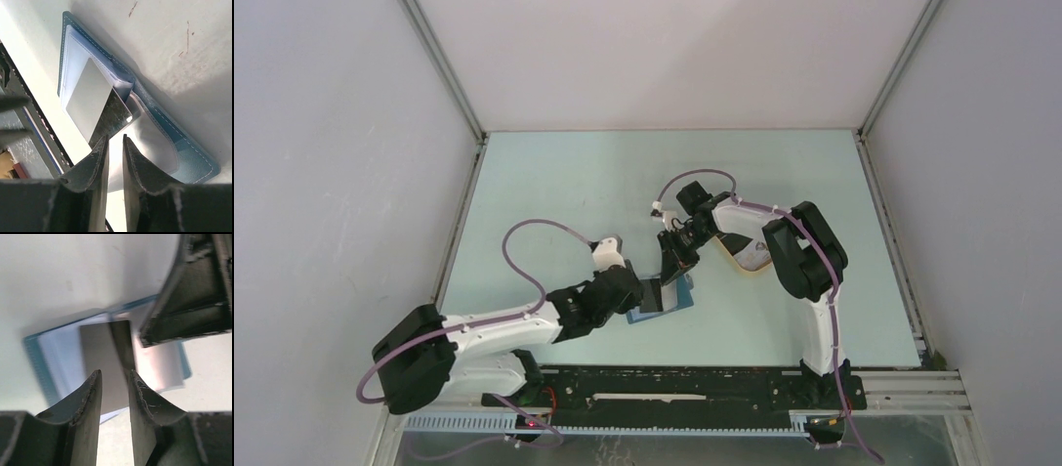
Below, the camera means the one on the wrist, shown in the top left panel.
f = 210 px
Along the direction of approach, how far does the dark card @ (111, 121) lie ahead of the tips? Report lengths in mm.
17
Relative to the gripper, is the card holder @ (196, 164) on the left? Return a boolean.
false
